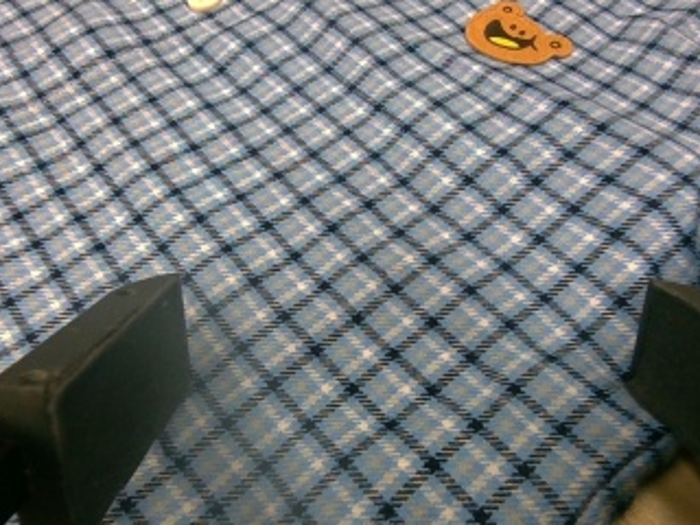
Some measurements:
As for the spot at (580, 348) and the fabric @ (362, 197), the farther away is the fabric @ (362, 197).
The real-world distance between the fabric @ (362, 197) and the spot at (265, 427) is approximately 5.6 cm.
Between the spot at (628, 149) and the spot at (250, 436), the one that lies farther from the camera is the spot at (628, 149).
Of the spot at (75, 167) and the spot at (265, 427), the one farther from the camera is the spot at (75, 167).
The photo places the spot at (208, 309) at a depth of 10.1 cm.
